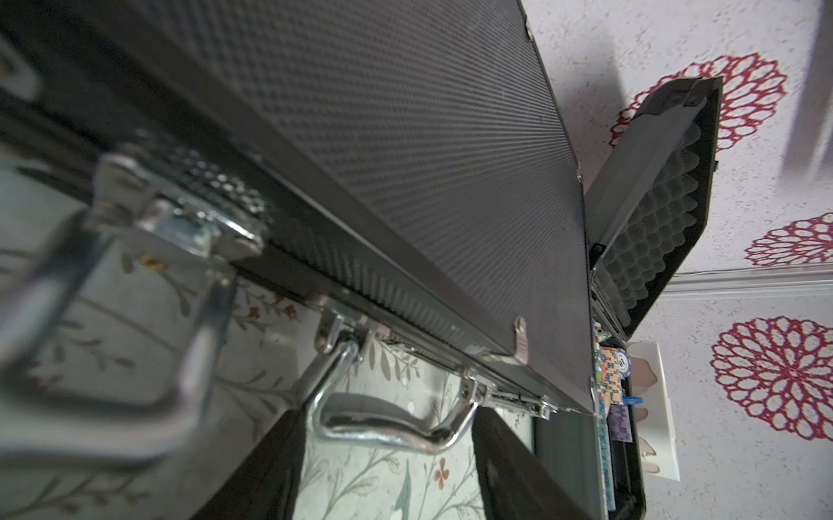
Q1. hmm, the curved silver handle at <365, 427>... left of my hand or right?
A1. left

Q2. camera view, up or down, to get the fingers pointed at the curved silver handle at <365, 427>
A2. down

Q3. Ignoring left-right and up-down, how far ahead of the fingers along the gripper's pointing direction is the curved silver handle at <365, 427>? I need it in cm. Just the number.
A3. 1.2

